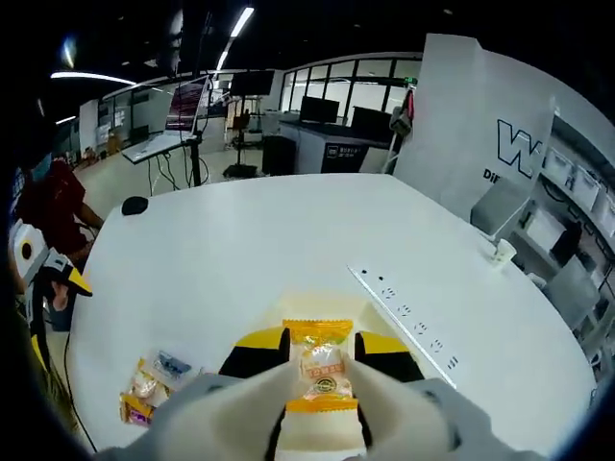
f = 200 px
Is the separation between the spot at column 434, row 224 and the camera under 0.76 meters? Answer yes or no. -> yes
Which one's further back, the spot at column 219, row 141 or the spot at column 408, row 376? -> the spot at column 219, row 141
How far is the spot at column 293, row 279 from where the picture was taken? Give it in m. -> 0.318 meters
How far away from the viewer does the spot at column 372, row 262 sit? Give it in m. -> 0.381 meters
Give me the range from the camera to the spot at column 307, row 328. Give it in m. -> 0.135 meters
